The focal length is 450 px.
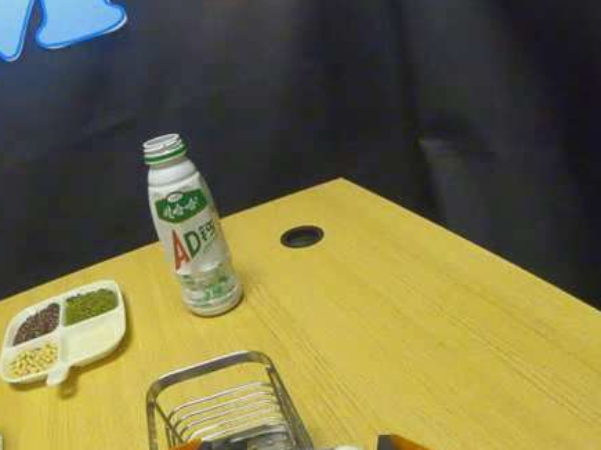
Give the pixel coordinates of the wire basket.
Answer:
[238, 446]

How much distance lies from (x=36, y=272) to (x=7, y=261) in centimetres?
5.7

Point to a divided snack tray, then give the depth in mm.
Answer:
[65, 330], 410 mm

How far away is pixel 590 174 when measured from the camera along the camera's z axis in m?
0.624

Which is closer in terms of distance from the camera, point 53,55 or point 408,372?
point 408,372

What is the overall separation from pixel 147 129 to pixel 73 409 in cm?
53.9

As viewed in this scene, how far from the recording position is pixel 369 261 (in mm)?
453

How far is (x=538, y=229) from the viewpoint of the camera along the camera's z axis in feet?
2.328

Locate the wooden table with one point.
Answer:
(513, 376)

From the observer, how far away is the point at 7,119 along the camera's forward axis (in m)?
0.598

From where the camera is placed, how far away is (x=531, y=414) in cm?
22.8

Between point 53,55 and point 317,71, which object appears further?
point 317,71

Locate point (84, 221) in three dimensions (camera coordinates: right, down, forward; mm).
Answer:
(-359, -14, 698)

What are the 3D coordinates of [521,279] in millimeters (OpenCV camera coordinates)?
(194, 51, 362)

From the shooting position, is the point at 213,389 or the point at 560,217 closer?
the point at 213,389

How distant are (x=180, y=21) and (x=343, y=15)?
1.021ft

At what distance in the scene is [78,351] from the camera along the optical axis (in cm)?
37.7

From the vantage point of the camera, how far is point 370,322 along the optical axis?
361mm

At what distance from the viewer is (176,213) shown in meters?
0.364

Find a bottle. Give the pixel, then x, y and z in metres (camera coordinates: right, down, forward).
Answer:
(191, 225), at (-0.091, 0.000, 0.370)

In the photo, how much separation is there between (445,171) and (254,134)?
1.176 feet
